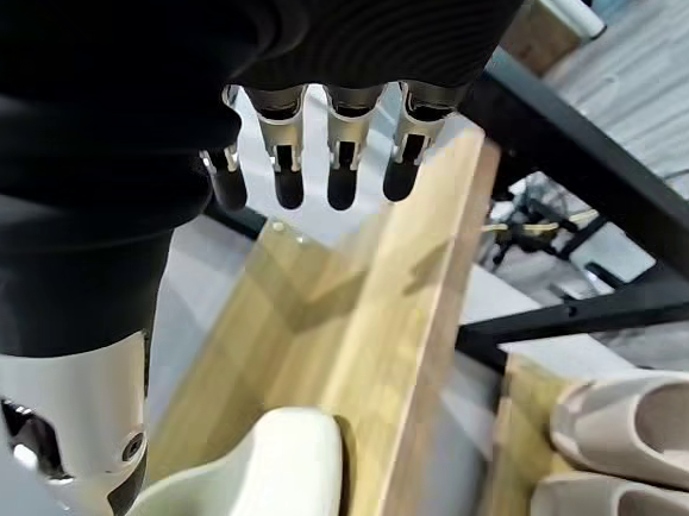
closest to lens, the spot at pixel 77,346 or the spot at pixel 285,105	The spot at pixel 77,346.
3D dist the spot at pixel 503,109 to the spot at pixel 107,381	0.189 m.
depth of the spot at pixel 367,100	0.118 m.
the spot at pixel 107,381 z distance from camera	0.065 m.
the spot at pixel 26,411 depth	0.061 m.
